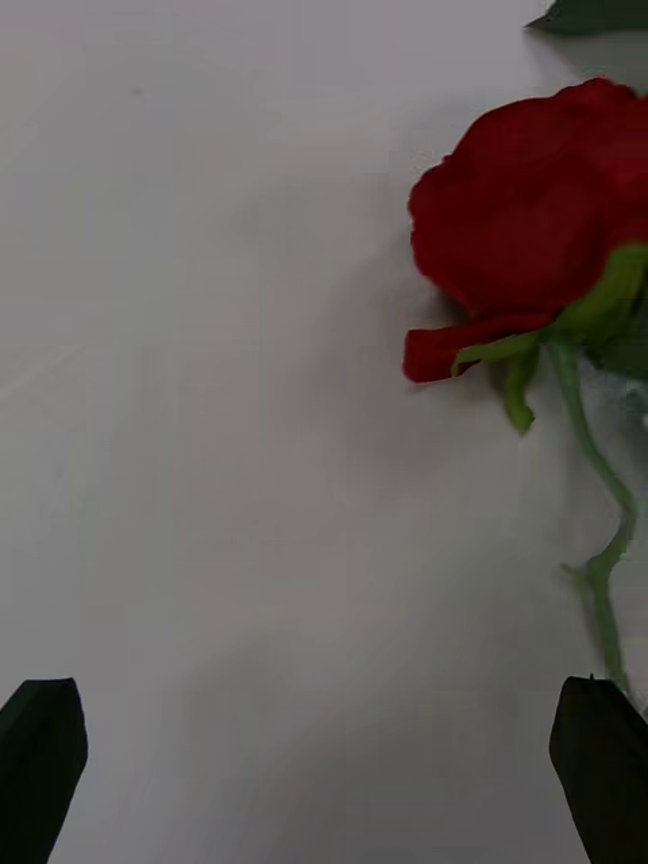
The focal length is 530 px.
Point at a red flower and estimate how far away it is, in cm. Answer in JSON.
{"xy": [525, 213], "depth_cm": 14.5}
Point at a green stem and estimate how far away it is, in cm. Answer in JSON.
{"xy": [597, 574], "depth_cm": 19.7}
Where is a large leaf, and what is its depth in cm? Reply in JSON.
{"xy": [563, 16], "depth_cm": 21.4}
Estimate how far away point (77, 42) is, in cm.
18.4
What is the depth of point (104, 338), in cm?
17.5
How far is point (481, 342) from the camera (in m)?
0.163
